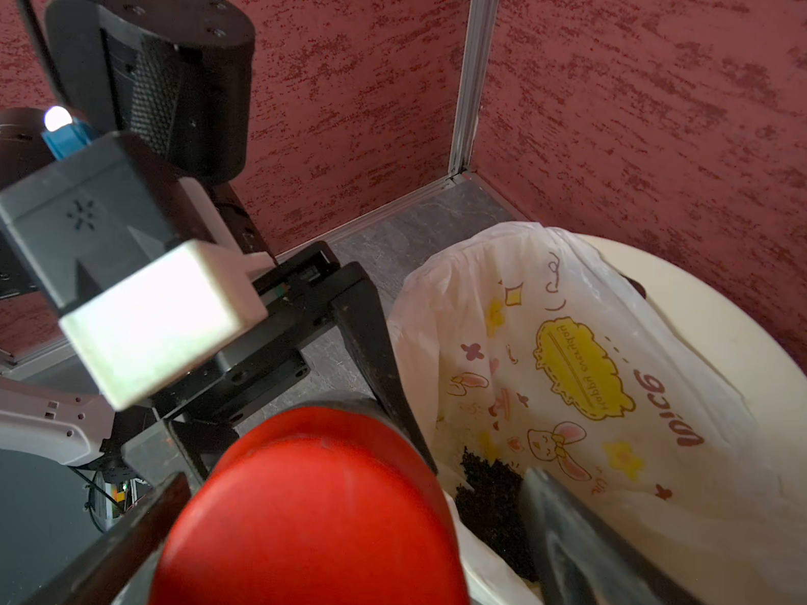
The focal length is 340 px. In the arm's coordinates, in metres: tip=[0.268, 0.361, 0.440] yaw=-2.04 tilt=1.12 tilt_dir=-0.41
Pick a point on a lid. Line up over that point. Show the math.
Lid: pixel (309, 518)
Where the gripper would land: (355, 495)
Offset right in the picture ~ -0.004 m
Offset up in the picture ~ -0.009 m
Picture right, in the arm's axes = (cos(yaw), sin(yaw)) = (cos(-2.04), sin(-2.04)) = (-0.452, -0.892)
Picture up, in the arm's axes = (-sin(yaw), cos(yaw)) = (0.892, -0.452)
Move = offset right * picture right + offset up * picture up = -0.004 * (-0.452, -0.892) + (-0.009) * (0.892, -0.452) = (-0.006, 0.008) m
Target = tip + move = (0.268, 0.361) + (-0.006, 0.008) = (0.262, 0.369) m
Length of the move = sqrt((-0.006)**2 + 0.008**2) = 0.010 m
Already lined up (within 0.02 m)? 0.010 < 0.02, so yes
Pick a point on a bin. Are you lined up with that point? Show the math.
Bin: pixel (742, 345)
Where the gripper would land: (355, 495)
Offset right in the picture ~ 0.257 m
Offset up in the picture ~ 0.106 m
Picture right, in the arm's axes = (cos(yaw), sin(yaw)) = (cos(-2.04), sin(-2.04)) = (-0.452, -0.892)
Picture up, in the arm's axes = (-sin(yaw), cos(yaw)) = (0.892, -0.452)
Move = offset right * picture right + offset up * picture up = 0.257 * (-0.452, -0.892) + 0.106 * (0.892, -0.452) = (-0.022, -0.277) m
Target = tip + move = (0.268, 0.361) + (-0.022, -0.277) = (0.246, 0.084) m
Length of the move = sqrt((-0.022)**2 + (-0.277)**2) = 0.278 m
Lined up (within 0.02 m)? 0.278 >= 0.02, so no
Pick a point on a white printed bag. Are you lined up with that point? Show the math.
White printed bag: pixel (558, 345)
Where the gripper would land: (355, 495)
Offset right in the picture ~ 0.173 m
Offset up in the picture ~ 0.150 m
Picture right, in the arm's axes = (cos(yaw), sin(yaw)) = (cos(-2.04), sin(-2.04)) = (-0.452, -0.892)
Picture up, in the arm's axes = (-sin(yaw), cos(yaw)) = (0.892, -0.452)
Move = offset right * picture right + offset up * picture up = 0.173 * (-0.452, -0.892) + 0.150 * (0.892, -0.452) = (0.056, -0.222) m
Target = tip + move = (0.268, 0.361) + (0.056, -0.222) = (0.324, 0.139) m
Length of the move = sqrt(0.056**2 + (-0.222)**2) = 0.229 m
Lined up (within 0.02 m)? 0.229 >= 0.02, so no
